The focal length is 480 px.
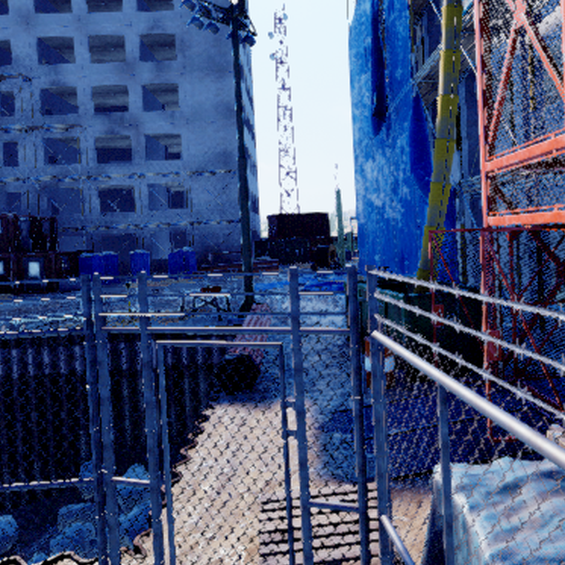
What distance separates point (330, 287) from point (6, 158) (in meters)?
33.8

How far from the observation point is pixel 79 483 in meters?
3.84

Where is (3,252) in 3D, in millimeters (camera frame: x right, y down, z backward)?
(-17702, -2159, -32777)

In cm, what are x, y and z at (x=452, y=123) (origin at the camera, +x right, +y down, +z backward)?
(387, -362, -1040)

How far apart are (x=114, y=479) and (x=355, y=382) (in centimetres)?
202

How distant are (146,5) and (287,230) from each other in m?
24.2

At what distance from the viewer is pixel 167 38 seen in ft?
134

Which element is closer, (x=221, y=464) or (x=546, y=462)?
(x=546, y=462)

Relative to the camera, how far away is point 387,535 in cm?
304

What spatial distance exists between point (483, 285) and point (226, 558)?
3886 mm

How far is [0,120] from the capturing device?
1565 inches

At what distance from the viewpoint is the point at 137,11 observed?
38564mm

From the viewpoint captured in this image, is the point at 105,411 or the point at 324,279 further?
the point at 324,279

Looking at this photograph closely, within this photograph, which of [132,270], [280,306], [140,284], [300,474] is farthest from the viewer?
[132,270]

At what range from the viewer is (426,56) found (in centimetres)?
1962

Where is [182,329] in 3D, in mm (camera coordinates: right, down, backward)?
(-671, 305, -3461)

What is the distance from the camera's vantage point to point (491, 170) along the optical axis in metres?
7.51

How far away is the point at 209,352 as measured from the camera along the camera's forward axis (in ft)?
55.7

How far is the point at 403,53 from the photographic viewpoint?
1663cm

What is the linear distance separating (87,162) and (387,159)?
91.5 feet

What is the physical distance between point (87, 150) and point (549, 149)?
39.8m

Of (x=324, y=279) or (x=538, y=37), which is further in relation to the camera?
(x=324, y=279)

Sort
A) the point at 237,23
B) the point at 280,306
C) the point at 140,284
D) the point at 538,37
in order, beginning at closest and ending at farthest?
the point at 140,284
the point at 538,37
the point at 237,23
the point at 280,306
